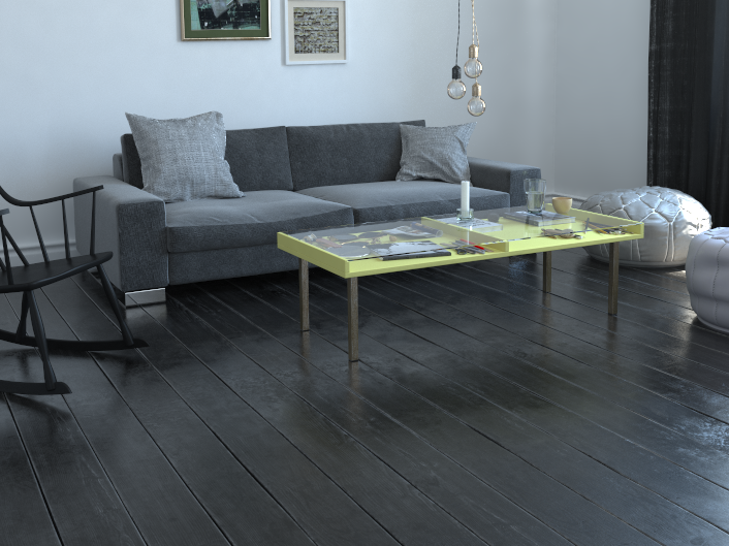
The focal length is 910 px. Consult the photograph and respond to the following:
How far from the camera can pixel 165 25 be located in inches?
198

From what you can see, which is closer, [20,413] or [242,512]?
[242,512]

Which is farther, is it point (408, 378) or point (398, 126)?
point (398, 126)

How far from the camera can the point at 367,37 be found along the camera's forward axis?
18.6ft

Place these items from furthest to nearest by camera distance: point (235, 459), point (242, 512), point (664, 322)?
point (664, 322), point (235, 459), point (242, 512)

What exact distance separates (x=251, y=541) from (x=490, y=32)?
15.3 ft

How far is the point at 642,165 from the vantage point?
584 centimetres

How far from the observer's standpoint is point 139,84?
5.02 meters

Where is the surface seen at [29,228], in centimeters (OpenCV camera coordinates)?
(-184, -24, 490)

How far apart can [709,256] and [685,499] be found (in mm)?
1569

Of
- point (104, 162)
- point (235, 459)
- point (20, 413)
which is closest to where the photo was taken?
point (235, 459)

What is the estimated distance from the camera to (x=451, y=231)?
10.8 metres

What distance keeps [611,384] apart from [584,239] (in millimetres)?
773

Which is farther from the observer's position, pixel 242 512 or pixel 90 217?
pixel 90 217

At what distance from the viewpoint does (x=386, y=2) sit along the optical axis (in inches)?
223

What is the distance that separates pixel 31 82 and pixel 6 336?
1799 millimetres

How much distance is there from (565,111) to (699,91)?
1300 millimetres

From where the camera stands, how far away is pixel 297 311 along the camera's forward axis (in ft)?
13.2

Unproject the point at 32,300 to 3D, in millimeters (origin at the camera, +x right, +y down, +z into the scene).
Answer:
(-1097, 93, 2975)

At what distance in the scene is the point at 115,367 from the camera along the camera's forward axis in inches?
130

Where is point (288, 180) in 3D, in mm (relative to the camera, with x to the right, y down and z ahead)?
(-431, -527, 5119)

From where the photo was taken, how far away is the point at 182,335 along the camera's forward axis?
12.1ft

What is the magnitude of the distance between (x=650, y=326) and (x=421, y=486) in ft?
5.69
